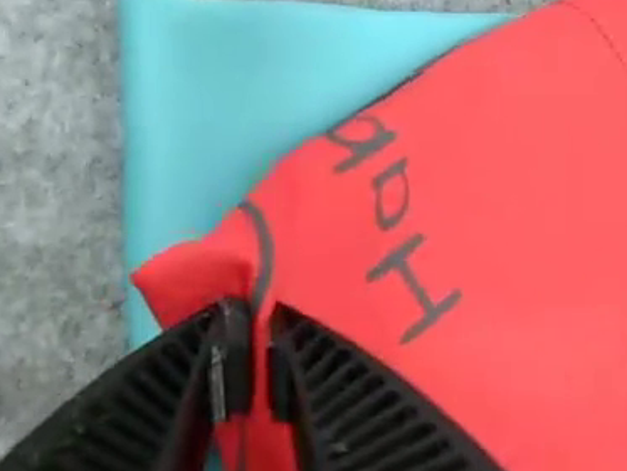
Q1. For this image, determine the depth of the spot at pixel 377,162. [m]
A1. 0.162 m

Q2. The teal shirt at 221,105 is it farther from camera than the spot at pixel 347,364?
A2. yes

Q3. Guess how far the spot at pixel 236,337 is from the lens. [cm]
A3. 12.6 cm

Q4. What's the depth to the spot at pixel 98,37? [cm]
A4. 15.0 cm

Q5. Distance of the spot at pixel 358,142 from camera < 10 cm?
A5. no

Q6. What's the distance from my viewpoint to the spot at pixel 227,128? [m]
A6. 0.159 m

